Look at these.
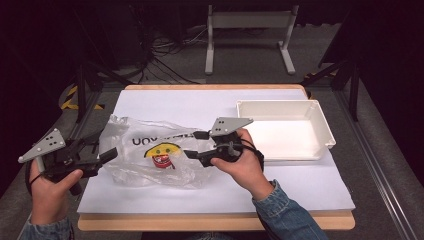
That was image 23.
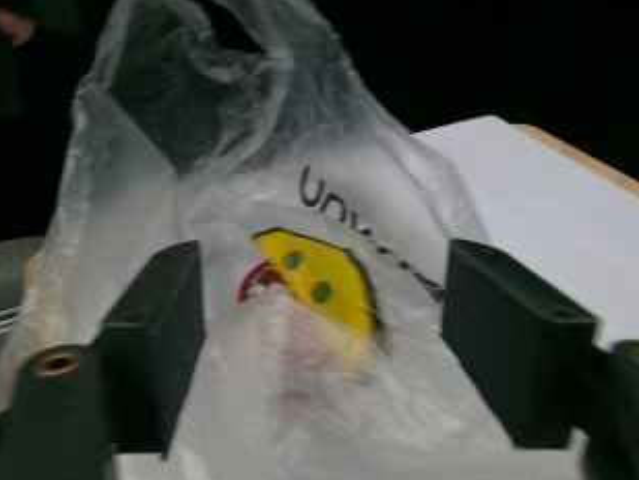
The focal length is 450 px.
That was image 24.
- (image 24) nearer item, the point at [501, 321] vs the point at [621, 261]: the point at [501, 321]
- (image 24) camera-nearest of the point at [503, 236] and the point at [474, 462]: the point at [474, 462]
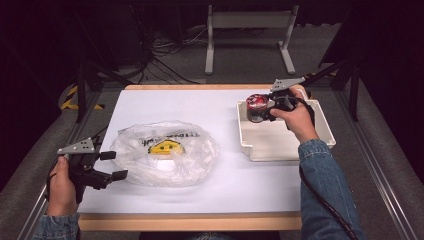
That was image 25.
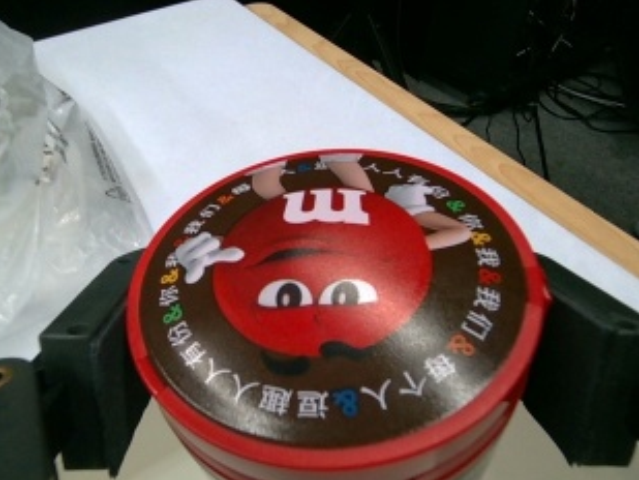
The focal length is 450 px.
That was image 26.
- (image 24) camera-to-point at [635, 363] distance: 7 cm
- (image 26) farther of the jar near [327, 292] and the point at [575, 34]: the point at [575, 34]
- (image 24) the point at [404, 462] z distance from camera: 25 cm
